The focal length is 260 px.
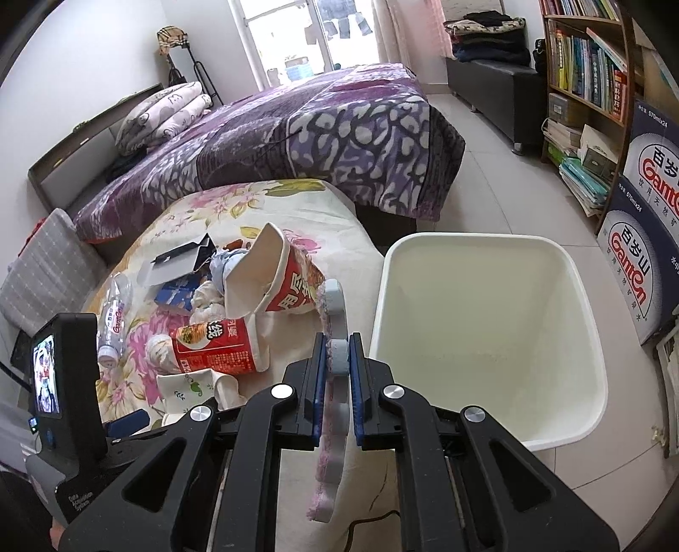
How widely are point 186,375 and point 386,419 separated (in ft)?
0.62

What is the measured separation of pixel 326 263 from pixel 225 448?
240 millimetres

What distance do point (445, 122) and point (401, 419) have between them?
52.9cm

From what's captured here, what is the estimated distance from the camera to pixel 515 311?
0.30 m

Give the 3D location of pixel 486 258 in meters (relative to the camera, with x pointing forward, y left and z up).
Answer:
(0.270, -0.171, 0.021)

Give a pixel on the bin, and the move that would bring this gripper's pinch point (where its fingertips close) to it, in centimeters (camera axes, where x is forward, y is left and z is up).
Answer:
[488, 339], offset (22.5, -23.2, -6.1)

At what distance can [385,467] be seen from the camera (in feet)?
0.50

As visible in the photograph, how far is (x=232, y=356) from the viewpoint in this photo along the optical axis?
0.640 feet

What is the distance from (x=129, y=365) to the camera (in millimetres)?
257

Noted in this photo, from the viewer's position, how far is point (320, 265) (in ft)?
0.96

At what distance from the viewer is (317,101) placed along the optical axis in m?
0.54

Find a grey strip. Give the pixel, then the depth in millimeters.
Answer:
(335, 407), 103 millimeters

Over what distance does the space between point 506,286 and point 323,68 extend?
2630 millimetres

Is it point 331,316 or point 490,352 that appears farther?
point 490,352

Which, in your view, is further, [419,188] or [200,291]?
[419,188]

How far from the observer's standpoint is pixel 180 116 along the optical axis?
1.31 metres

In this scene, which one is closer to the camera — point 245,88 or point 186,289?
point 186,289

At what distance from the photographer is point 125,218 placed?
0.71 metres

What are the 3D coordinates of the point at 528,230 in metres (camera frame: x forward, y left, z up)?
(0.584, -0.527, 0.130)
